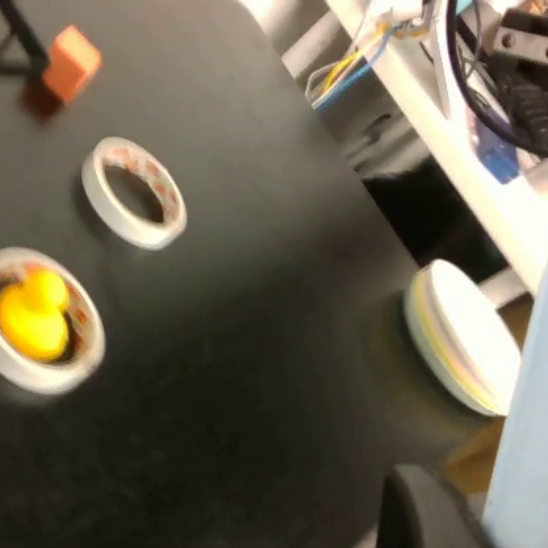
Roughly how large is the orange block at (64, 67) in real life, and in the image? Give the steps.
Real size: about 5.7 cm
Endpoints: (46, 86), (90, 42)
Size in pixels = sqrt((90 - 46)^2 + (86 - 42)^2) = 62 px
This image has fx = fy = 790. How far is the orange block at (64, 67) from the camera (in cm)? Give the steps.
Distance = focal length * real size / size in pixels = 790 * 5.7 / 62 = 72.6 cm
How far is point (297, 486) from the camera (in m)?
0.635
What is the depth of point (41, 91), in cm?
69.7
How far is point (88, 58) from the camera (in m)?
0.707
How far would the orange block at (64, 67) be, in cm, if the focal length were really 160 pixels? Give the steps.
Distance = focal length * real size / size in pixels = 160 * 5.7 / 62 = 14.7 cm
